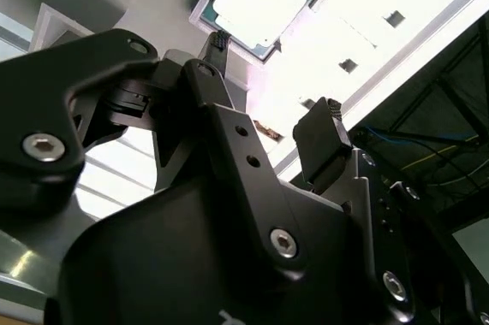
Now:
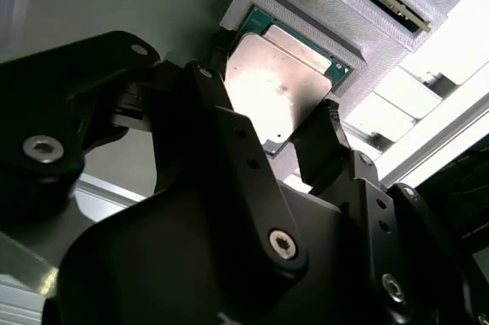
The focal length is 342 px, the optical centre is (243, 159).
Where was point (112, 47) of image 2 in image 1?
on the gripper
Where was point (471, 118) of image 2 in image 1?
[414, 44]
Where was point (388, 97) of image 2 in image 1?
[351, 22]
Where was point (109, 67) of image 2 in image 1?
on the gripper
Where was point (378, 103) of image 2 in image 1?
[344, 26]
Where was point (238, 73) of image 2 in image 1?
out of view
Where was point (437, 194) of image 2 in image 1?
[415, 184]
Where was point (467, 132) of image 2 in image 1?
[411, 56]
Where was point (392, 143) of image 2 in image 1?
[355, 64]
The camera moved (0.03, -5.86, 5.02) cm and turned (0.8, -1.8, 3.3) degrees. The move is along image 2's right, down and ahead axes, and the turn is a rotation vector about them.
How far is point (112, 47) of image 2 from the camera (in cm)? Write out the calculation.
Same point in image 1: it moves with the camera, so can't triangulate
Estimated depth ≈ 10.3 cm
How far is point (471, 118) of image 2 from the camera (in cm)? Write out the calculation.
Same point in image 1: (414, 44)
Lens distortion: small
Corrected for the turn = (414, 44) rotated by (-0.8, 1.8, -3.3) degrees = (420, 37)
Parallax in y = 37 - 118 = -81 px
Pixels from centre = 37 - 159 = -122 px
Depth = (focal length · move down - pixels from centre · move ahead) / parallax = (342 · (-5.86) - (-122) · 5.02) / (-81) = (-2004.12 - (-612.44)) / (-81) = -1391.68 / (-81) = 17.2 cm
